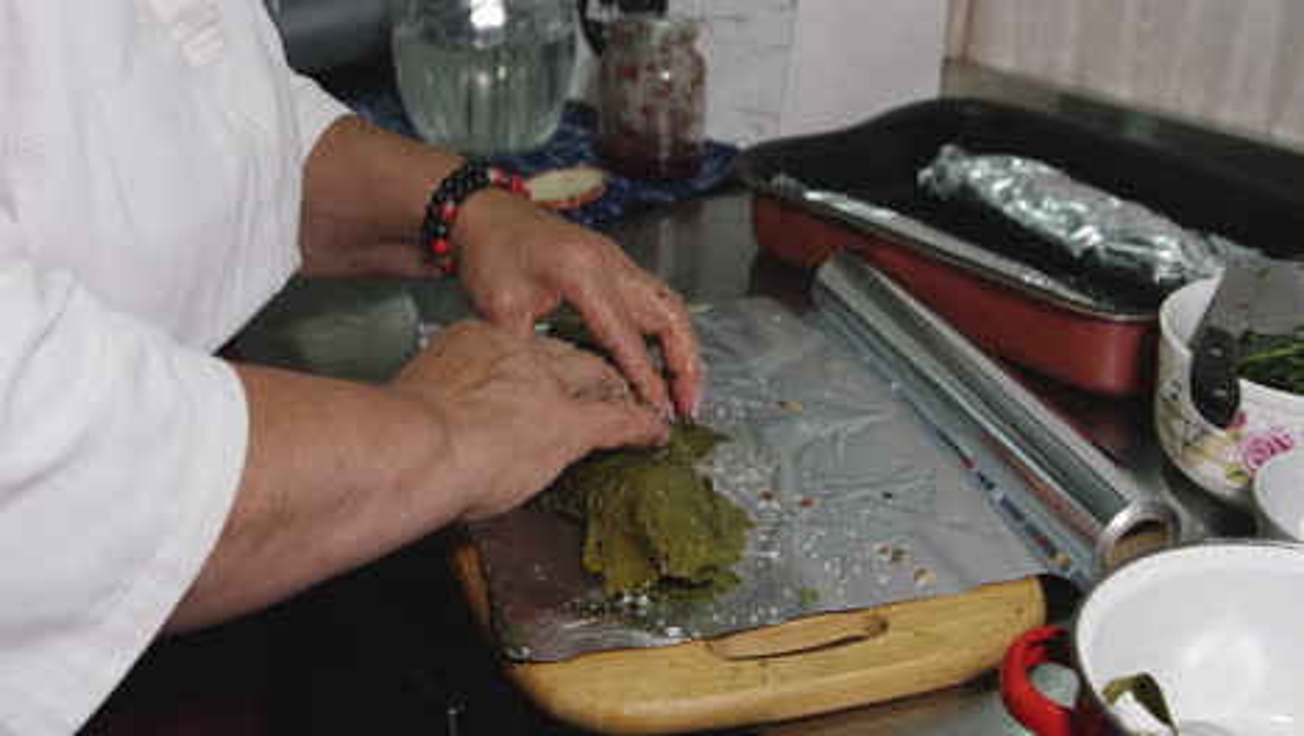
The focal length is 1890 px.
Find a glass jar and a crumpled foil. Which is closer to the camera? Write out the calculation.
Glass jar: pixel (653, 98), depth ≈ 130.9 cm
Crumpled foil: pixel (801, 506), depth ≈ 93.4 cm
Comparison: 93.4 < 130.9
Closer: crumpled foil
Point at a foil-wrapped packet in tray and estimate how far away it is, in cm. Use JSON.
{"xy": [1079, 218], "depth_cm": 111.8}
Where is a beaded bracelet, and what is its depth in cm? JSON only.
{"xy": [455, 199], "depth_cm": 101.9}
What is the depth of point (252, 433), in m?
0.767
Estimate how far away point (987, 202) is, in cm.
116.1
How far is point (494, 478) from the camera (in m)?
0.827
